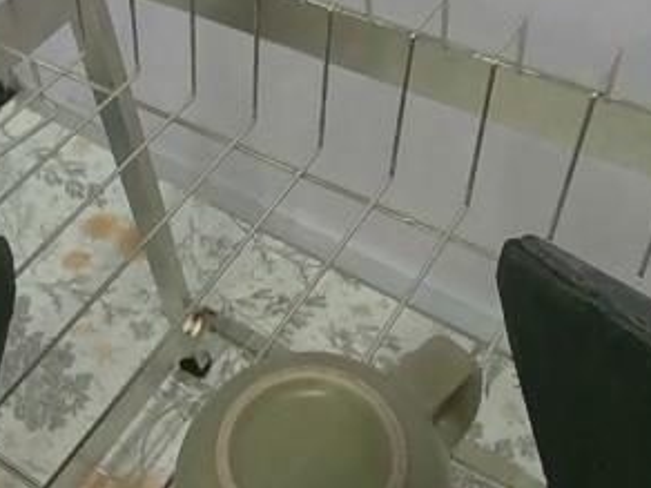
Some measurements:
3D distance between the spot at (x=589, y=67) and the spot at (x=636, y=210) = 10.5 centimeters.
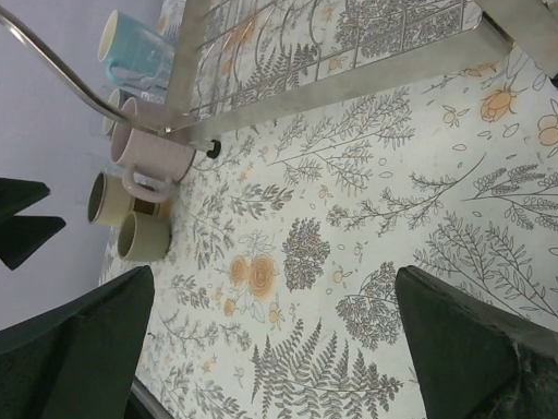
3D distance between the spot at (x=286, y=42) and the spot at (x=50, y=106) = 52.8 centimeters.
